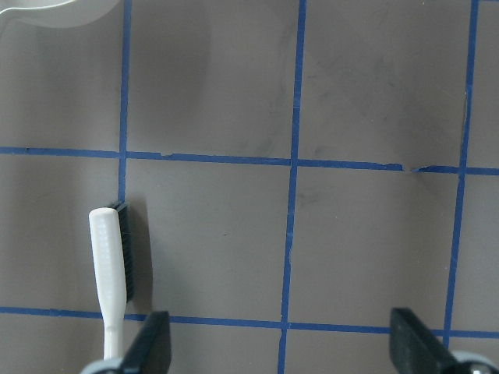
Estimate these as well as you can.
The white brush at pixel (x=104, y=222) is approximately four centimetres in width.
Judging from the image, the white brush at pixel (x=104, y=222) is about twenty centimetres long.
